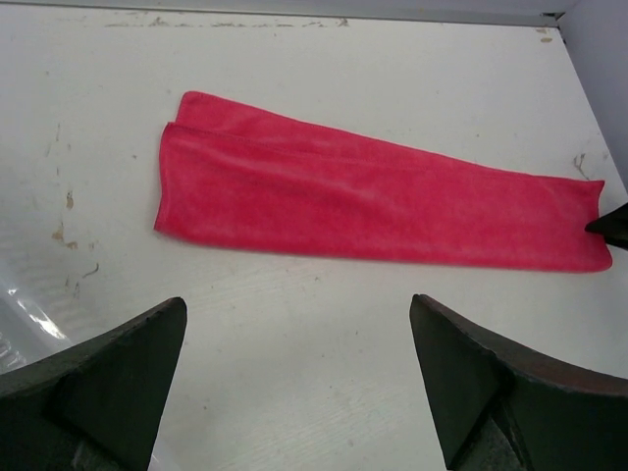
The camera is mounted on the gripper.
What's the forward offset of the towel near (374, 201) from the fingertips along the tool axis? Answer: 0.243 meters
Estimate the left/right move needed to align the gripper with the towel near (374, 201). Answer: 0.072 meters to the right
